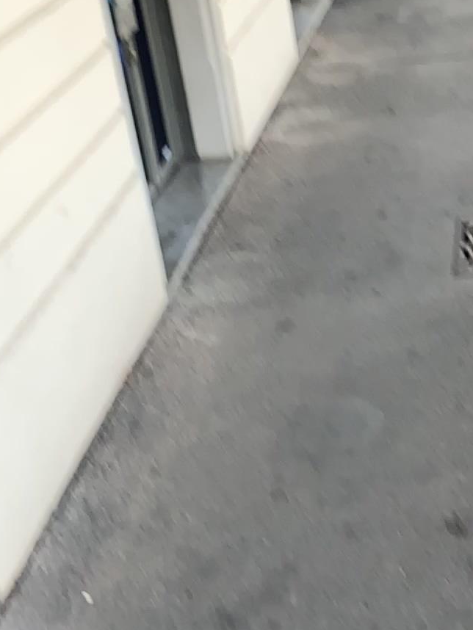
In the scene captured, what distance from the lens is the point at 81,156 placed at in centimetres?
420

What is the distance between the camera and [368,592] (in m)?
3.23

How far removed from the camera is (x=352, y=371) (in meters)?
4.22

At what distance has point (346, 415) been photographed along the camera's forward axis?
13.1ft

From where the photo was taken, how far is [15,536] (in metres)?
3.58

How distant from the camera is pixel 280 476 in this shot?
3.74 meters

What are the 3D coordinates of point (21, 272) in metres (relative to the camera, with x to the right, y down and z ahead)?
(-0.66, -0.13, 3.68)

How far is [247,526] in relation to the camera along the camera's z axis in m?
3.55

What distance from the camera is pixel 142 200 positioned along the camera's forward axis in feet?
16.1

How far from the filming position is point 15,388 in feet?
11.9
